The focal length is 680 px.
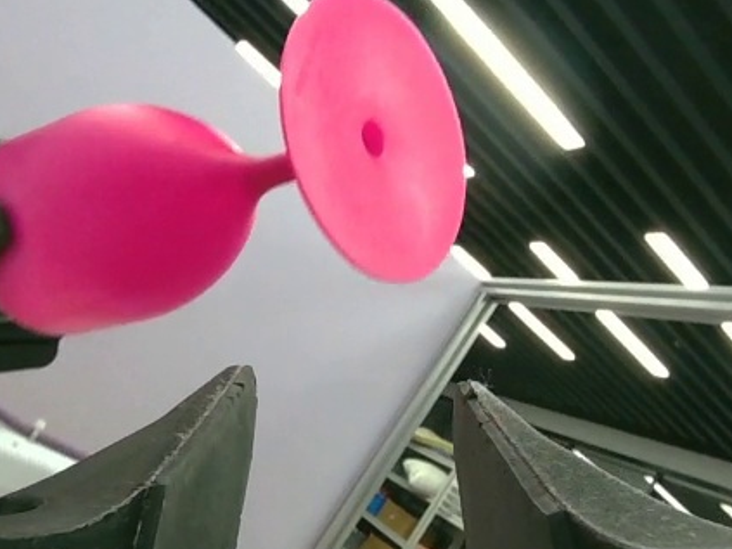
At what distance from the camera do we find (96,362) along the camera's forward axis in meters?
0.83

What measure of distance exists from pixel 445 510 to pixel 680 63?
3878mm

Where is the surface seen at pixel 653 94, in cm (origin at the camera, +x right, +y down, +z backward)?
(91.5, -57.2, -218.5)

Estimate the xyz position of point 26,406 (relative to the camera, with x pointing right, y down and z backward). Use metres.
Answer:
(-0.409, 0.158, -0.795)

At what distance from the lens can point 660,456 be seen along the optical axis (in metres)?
4.34

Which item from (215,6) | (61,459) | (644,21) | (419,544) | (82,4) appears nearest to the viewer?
(61,459)

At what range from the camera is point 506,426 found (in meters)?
0.11

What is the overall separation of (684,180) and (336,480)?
1996 millimetres

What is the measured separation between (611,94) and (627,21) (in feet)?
1.16

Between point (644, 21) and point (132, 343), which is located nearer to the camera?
point (132, 343)

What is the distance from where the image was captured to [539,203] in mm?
3142

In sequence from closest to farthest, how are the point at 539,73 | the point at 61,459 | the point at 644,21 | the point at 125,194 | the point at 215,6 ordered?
the point at 125,194, the point at 61,459, the point at 644,21, the point at 539,73, the point at 215,6

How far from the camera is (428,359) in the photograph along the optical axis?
1.02m

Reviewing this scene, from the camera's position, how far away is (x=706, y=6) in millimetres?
1807

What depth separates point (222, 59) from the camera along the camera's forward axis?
0.89 m

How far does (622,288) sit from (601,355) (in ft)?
11.48

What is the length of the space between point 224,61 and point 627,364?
3.63 metres

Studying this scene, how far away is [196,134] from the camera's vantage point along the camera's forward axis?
0.713 feet

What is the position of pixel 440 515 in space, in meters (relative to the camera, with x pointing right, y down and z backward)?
(0.559, 1.814, -5.022)

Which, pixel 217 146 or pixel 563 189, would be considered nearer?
pixel 217 146

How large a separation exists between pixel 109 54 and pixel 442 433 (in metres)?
5.22

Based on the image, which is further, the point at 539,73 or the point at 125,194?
the point at 539,73

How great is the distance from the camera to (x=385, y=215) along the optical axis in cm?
17.8
